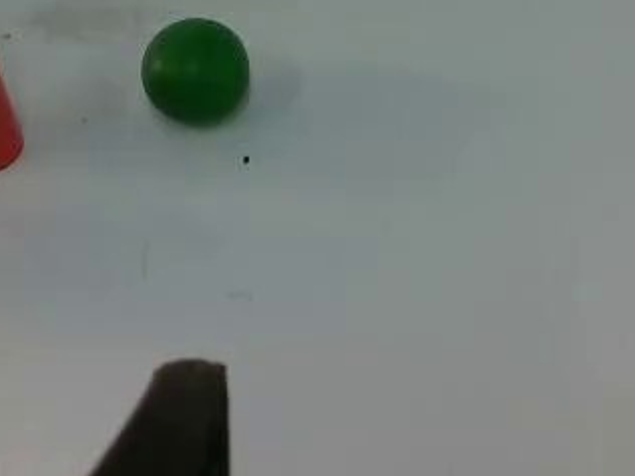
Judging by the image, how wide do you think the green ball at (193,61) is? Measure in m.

To grasp the green ball at (193,61), the gripper must open about 0.043m.

